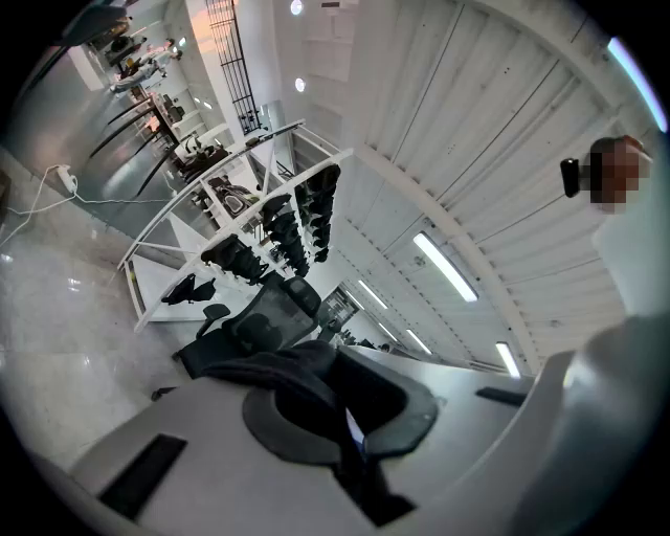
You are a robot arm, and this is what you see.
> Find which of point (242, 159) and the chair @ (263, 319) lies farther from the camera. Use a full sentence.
When point (242, 159) and the chair @ (263, 319) are compared by camera distance, the farther is point (242, 159).
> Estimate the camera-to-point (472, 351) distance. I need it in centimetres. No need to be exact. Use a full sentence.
The depth of point (472, 351) is 304 centimeters.
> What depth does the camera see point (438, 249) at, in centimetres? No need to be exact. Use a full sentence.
The camera is separated from point (438, 249) by 178 centimeters.
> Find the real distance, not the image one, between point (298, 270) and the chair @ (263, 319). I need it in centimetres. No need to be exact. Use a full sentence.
Measured in 3D, the distance from point (298, 270) to the chair @ (263, 319) is 130 centimeters.
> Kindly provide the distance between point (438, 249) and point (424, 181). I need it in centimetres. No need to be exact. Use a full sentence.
The straight-line distance between point (438, 249) and point (424, 181) is 87 centimeters.
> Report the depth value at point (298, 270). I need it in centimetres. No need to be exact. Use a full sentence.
The distance from the camera to point (298, 270) is 235 centimeters.
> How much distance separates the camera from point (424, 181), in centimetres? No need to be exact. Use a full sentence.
From where the picture was taken, point (424, 181) is about 165 centimeters away.
